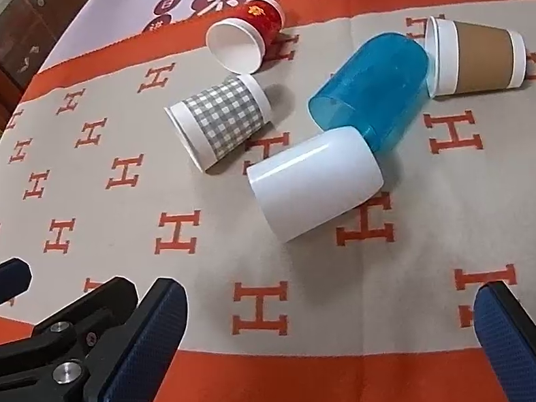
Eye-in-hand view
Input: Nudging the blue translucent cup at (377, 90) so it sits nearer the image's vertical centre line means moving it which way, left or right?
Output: left
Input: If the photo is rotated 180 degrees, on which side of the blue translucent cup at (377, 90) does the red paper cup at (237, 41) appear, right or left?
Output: right
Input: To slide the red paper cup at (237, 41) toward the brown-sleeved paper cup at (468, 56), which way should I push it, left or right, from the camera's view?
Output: right
